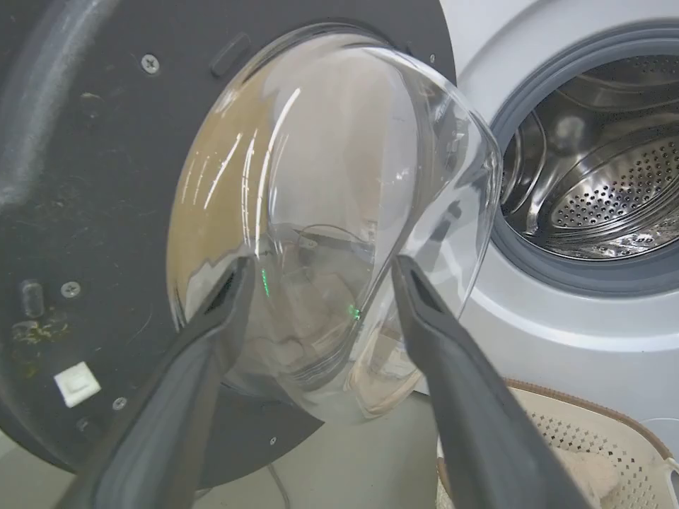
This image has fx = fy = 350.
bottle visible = no
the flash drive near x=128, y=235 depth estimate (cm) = can't see any flash drive
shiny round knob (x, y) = not visible
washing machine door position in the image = x=43, y=198
